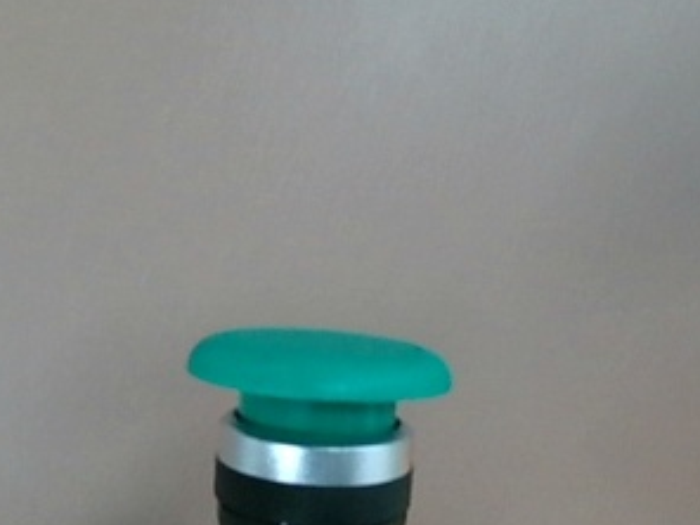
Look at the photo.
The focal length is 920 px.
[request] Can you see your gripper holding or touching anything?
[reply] No, no gripper fingers are visible, and nothing is seen being held or touched.
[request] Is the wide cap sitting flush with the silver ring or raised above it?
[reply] The cap is raised above the silver ring.
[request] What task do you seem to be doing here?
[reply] The task is unclear, but it may involve pressing the green mushroom-shaped button.
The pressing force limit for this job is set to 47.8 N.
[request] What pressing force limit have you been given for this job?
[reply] The pressing force limit is 47.8 N.
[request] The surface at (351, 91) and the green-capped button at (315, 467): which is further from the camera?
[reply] the surface at (351, 91)
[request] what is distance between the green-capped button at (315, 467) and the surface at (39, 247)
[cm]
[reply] about 24.0 centimetres
